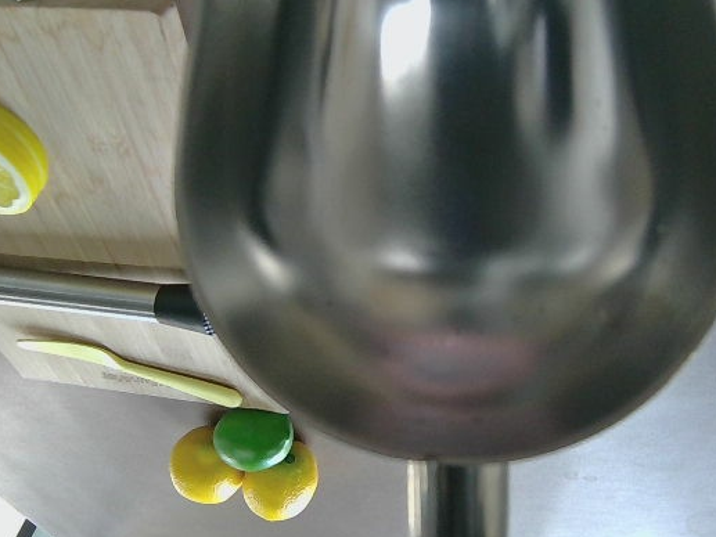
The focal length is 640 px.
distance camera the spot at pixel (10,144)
Approximately 13.0 inches.
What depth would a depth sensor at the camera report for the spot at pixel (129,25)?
It's 11.1 inches away.
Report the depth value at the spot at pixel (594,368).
5.8 inches.
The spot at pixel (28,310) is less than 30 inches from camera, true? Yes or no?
Yes
